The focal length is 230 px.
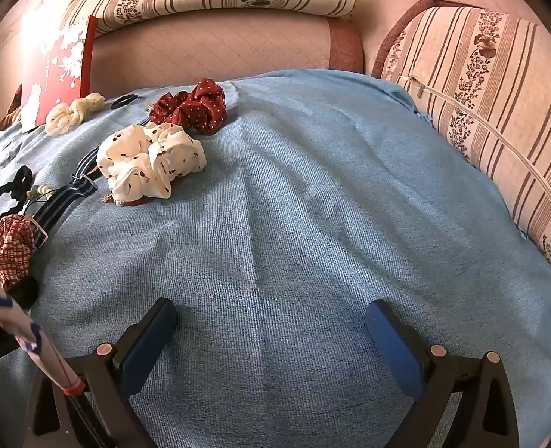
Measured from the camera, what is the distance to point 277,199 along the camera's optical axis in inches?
5.89

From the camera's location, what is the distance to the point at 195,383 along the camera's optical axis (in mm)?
77

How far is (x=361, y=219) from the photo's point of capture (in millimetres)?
143

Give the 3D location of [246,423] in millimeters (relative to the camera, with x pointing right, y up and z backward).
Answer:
(-11, -81, -67)

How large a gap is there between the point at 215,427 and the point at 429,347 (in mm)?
91

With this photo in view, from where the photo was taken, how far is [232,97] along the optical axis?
27.3cm

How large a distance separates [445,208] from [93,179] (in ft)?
1.077

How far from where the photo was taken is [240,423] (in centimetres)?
6.7

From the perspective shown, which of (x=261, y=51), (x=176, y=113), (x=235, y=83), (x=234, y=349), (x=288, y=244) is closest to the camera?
(x=234, y=349)

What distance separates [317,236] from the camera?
5.24 inches

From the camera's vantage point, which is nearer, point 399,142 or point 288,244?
point 288,244

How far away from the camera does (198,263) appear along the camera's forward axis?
4.69 inches

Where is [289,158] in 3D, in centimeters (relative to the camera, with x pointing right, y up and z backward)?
(1.1, 5.2, -17.6)

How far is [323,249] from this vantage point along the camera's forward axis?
0.418ft

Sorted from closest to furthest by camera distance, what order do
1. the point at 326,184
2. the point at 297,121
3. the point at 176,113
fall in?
1. the point at 326,184
2. the point at 176,113
3. the point at 297,121

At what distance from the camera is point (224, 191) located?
15.6 centimetres

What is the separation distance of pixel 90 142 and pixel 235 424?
30.7cm

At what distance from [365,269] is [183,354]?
104 millimetres

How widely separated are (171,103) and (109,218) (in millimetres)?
143

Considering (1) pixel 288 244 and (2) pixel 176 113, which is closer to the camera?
(1) pixel 288 244

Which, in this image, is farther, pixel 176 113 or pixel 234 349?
pixel 176 113

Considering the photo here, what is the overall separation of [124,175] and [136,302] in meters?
0.081

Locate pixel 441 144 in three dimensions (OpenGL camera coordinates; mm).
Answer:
(257, 126, -271)
